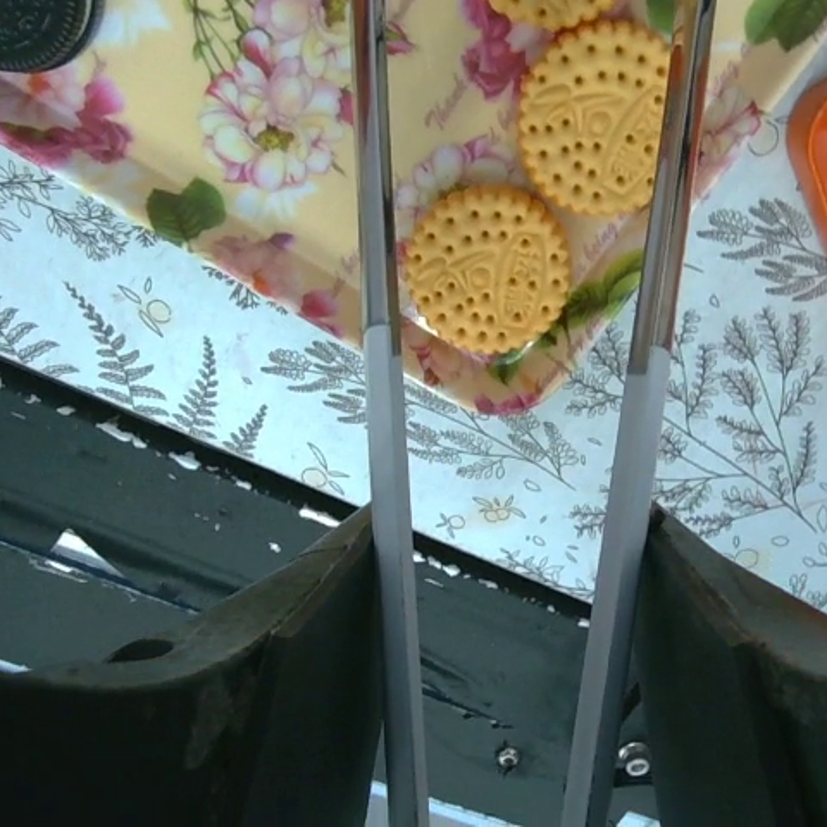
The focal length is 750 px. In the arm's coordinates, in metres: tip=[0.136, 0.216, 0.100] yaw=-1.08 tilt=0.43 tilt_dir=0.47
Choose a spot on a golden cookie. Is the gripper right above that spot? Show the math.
Golden cookie: at (486, 266)
Spot straight below the gripper: (514, 351)
Gap right in the image ≈ -0.008 m
Gap up in the image ≈ 0.030 m
Image right, in the arm's axes = (cos(yaw), sin(yaw)) = (cos(-1.08), sin(-1.08)) = (0.471, -0.882)
Image up, in the arm's axes = (-sin(yaw), cos(yaw)) = (0.882, 0.471)
Move = gap right * image right + gap up * image up = -0.008 * (0.471, -0.882) + 0.030 * (0.882, 0.471) = (0.023, 0.021) m
New position = tip + move = (0.136, 0.216) + (0.023, 0.021) = (0.159, 0.237) m
Distance to move = sqrt(0.023^2 + 0.021^2) = 0.031 m
Lined up (within 0.02 m)? 0.031 >= 0.02, so no
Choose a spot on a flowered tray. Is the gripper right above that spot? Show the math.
Flowered tray: at (192, 119)
Spot straight below the gripper: (514, 351)
Gap right in the image ≈ -0.088 m
Gap up in the image ≈ 0.069 m
Image right, in the arm's axes = (cos(yaw), sin(yaw)) = (cos(-1.08), sin(-1.08)) = (0.471, -0.882)
Image up, in the arm's axes = (-sin(yaw), cos(yaw)) = (0.882, 0.471)
Move = gap right * image right + gap up * image up = -0.088 * (0.471, -0.882) + 0.069 * (0.882, 0.471) = (0.019, 0.110) m
New position = tip + move = (0.136, 0.216) + (0.019, 0.110) = (0.155, 0.326) m
Distance to move = sqrt(0.019^2 + 0.110^2) = 0.112 m
Lined up (within 0.02 m)? 0.112 >= 0.02, so no
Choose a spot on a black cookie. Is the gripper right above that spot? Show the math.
Black cookie: at (35, 43)
Spot straight below the gripper: (514, 351)
Gap right in the image ≈ -0.118 m
Gap up in the image ≈ 0.088 m
Image right, in the arm's axes = (cos(yaw), sin(yaw)) = (cos(-1.08), sin(-1.08)) = (0.471, -0.882)
Image up, in the arm's axes = (-sin(yaw), cos(yaw)) = (0.882, 0.471)
Move = gap right * image right + gap up * image up = -0.118 * (0.471, -0.882) + 0.088 * (0.882, 0.471) = (0.022, 0.146) m
New position = tip + move = (0.136, 0.216) + (0.022, 0.146) = (0.158, 0.362) m
Distance to move = sqrt(0.022^2 + 0.146^2) = 0.148 m
Lined up (within 0.02 m)? 0.148 >= 0.02, so no
